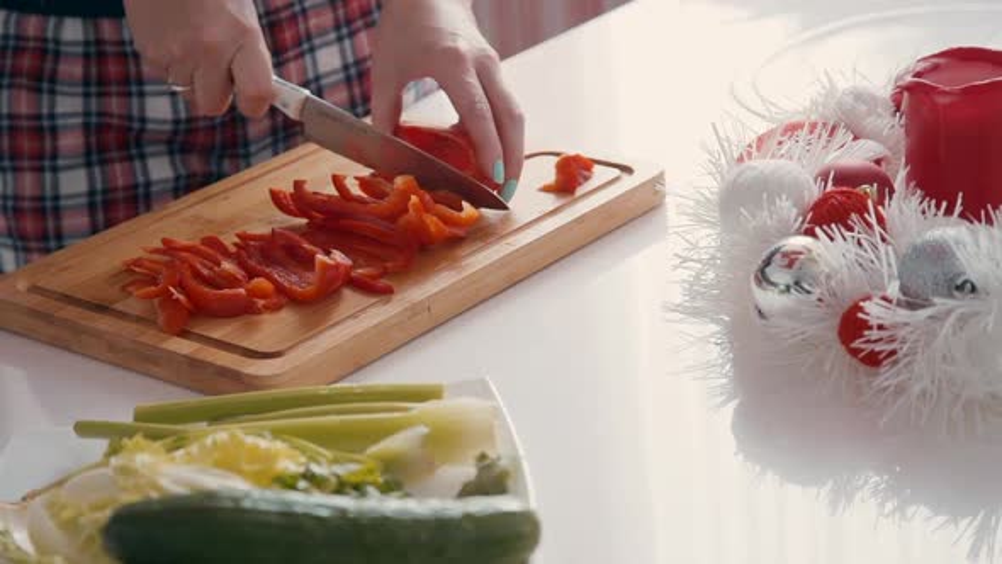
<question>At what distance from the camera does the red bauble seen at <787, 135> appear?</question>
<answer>172.5 centimetres</answer>
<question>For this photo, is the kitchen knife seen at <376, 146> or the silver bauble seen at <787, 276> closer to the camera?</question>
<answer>the silver bauble</answer>
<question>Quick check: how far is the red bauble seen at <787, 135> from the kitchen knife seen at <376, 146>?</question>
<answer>32.2 centimetres</answer>
